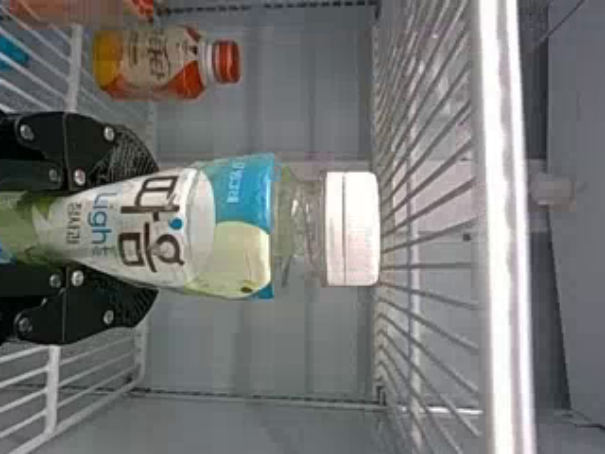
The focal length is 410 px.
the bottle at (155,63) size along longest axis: 0.13 m.
